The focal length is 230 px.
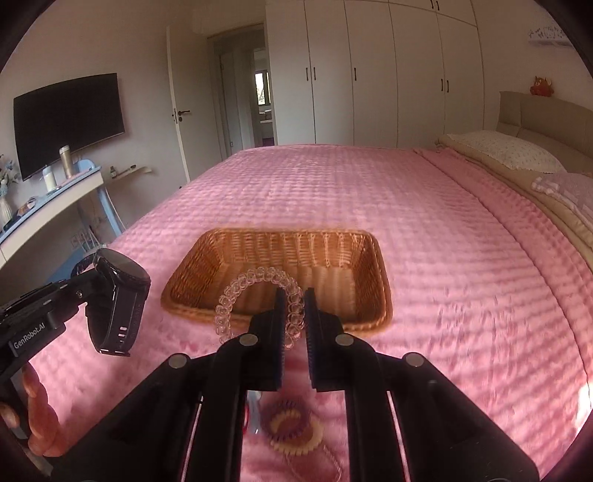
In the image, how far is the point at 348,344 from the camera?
7.2 cm

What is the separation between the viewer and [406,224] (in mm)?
482

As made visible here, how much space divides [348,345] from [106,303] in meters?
0.14

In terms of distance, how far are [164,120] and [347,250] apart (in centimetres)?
222.5

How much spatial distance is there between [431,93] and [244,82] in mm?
3003

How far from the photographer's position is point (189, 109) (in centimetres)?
197.5

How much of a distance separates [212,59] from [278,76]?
141.0 centimetres

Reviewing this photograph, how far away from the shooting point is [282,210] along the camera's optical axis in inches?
22.56

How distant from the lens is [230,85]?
3136 millimetres

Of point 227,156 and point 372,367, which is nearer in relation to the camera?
point 372,367

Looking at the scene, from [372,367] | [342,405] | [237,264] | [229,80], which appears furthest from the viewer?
[229,80]

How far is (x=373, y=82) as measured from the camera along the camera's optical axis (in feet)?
5.09

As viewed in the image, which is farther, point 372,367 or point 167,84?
point 167,84

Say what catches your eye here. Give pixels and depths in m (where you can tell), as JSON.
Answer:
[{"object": "clear coil bracelet", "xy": [254, 279]}, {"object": "wicker basket", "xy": [315, 278], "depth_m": 0.355}]

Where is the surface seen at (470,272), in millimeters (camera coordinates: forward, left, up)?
(333, -327, -59)

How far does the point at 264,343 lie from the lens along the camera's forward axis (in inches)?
2.87

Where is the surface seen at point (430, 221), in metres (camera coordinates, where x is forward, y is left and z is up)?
(0.490, -0.332, 0.048)

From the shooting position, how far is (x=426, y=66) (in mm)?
1332
